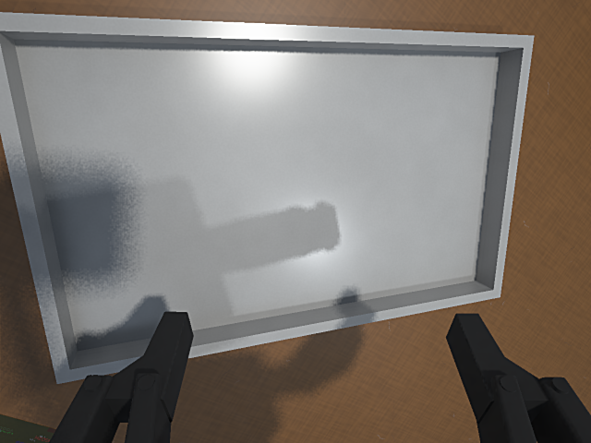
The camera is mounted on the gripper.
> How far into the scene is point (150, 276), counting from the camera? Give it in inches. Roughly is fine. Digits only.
7
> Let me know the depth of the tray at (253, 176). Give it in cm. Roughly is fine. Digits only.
17
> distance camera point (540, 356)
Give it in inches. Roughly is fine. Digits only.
10
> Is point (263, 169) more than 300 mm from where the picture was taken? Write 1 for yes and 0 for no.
0
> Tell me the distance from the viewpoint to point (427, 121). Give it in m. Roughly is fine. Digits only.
0.19
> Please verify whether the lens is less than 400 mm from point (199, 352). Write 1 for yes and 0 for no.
1
